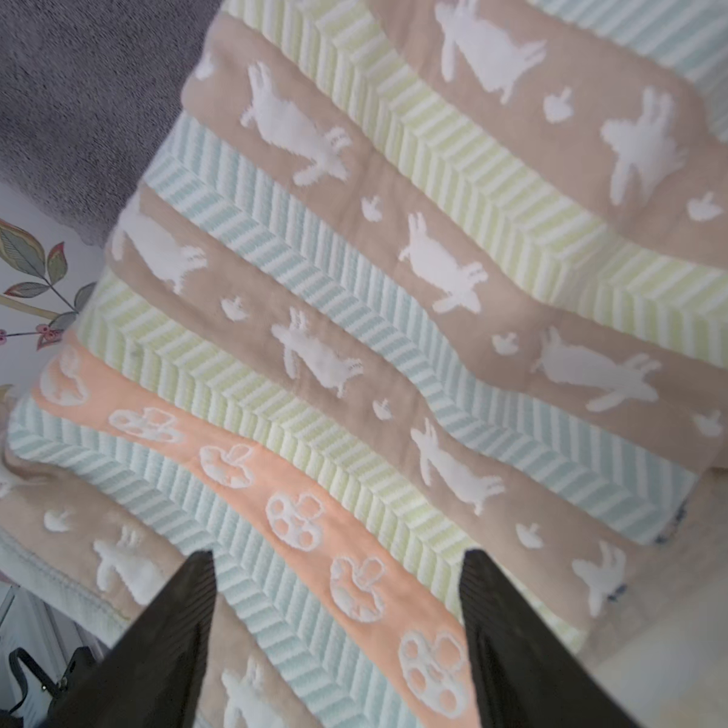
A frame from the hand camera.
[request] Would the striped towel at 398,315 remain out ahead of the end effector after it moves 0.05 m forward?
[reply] Yes
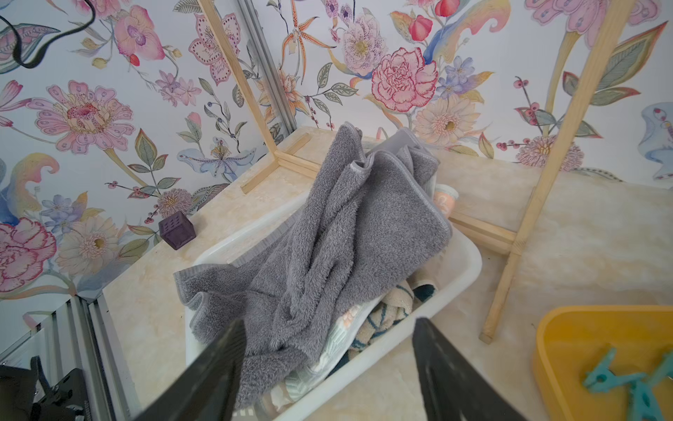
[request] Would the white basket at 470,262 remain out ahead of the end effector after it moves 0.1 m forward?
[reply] Yes
